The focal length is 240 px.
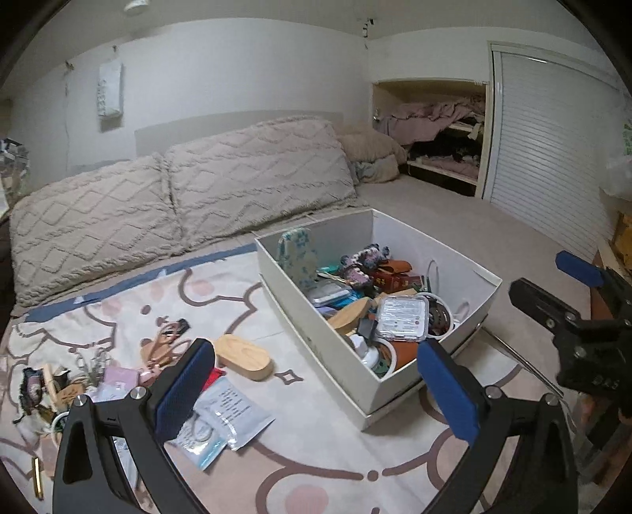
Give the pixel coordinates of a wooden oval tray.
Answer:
[245, 357]

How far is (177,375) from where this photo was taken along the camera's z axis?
7.4 centimetres

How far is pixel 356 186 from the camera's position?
1.091 m

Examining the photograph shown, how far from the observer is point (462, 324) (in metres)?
0.226

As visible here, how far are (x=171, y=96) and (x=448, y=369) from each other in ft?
4.337

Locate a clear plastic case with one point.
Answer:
(402, 319)

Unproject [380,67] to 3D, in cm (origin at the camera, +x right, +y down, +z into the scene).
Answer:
(42.4, -128.8, 108.4)

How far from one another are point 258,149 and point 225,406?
78.0 centimetres

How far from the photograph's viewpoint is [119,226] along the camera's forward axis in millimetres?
529

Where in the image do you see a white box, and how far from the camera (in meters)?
(340,355), 0.229 meters

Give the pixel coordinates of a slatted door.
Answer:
(553, 158)

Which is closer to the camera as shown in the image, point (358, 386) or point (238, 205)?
point (358, 386)

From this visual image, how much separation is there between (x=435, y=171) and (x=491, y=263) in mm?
843

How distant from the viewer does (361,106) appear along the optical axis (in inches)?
50.86

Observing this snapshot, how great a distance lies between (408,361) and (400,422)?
3.05 inches

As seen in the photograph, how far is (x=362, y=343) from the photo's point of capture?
0.283m

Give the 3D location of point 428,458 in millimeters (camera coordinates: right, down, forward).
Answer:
(127, 207, 188)

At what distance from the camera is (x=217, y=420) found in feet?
0.753

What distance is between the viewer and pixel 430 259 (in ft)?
1.320

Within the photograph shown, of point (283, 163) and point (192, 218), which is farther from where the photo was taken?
point (283, 163)

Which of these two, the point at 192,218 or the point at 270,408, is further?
the point at 192,218
